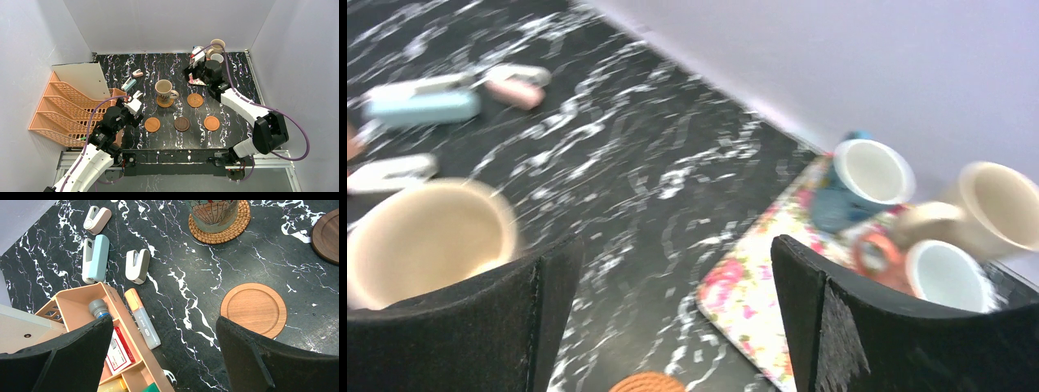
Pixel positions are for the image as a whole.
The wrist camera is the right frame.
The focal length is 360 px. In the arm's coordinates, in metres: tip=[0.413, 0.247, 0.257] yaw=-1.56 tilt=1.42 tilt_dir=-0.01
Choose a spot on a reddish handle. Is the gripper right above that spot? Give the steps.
Reddish handle: pixel (872, 240)
Where the gripper would land: (647, 339)
Offset right in the image ~ 0.228 m
Offset up in the image ~ 0.092 m
Image right, in the arm's axes = (cos(yaw), sin(yaw)) = (cos(-1.56), sin(-1.56)) = (0.011, -1.000)
Image up, in the arm's axes = (-sin(yaw), cos(yaw)) = (1.000, 0.011)
Move = offset right * image right + offset up * image up = 0.228 * (0.011, -1.000) + 0.092 * (1.000, 0.011) = (0.095, -0.227) m
New position = tip + move = (0.413, 0.247) + (0.095, -0.227) = (0.508, 0.020) m
Distance to move = sqrt(0.095**2 + (-0.227)**2) = 0.246 m
Lined up (within 0.02 m)? 0.246 >= 0.02, so no
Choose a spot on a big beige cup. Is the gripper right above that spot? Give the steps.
Big beige cup: pixel (999, 204)
Where the gripper would land: (647, 339)
Offset right in the image ~ 0.355 m
Offset up in the image ~ 0.121 m
Image right, in the arm's axes = (cos(yaw), sin(yaw)) = (cos(-1.56), sin(-1.56)) = (0.011, -1.000)
Image up, in the arm's axes = (-sin(yaw), cos(yaw)) = (1.000, 0.011)
Move = offset right * image right + offset up * image up = 0.355 * (0.011, -1.000) + 0.121 * (1.000, 0.011) = (0.125, -0.354) m
New position = tip + move = (0.413, 0.247) + (0.125, -0.354) = (0.538, -0.107) m
Distance to move = sqrt(0.125**2 + (-0.354)**2) = 0.375 m
Lined up (within 0.02 m)? 0.375 >= 0.02, so no
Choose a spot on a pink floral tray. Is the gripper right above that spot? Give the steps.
Pink floral tray: pixel (755, 302)
Where the gripper would land: (647, 339)
Offset right in the image ~ 0.114 m
Offset up in the image ~ 0.040 m
Image right, in the arm's axes = (cos(yaw), sin(yaw)) = (cos(-1.56), sin(-1.56)) = (0.011, -1.000)
Image up, in the arm's axes = (-sin(yaw), cos(yaw)) = (1.000, 0.011)
Move = offset right * image right + offset up * image up = 0.114 * (0.011, -1.000) + 0.040 * (1.000, 0.011) = (0.041, -0.114) m
New position = tip + move = (0.413, 0.247) + (0.041, -0.114) = (0.454, 0.133) m
Distance to move = sqrt(0.041**2 + (-0.114)**2) = 0.121 m
Lined up (within 0.02 m)? 0.121 >= 0.02, so no
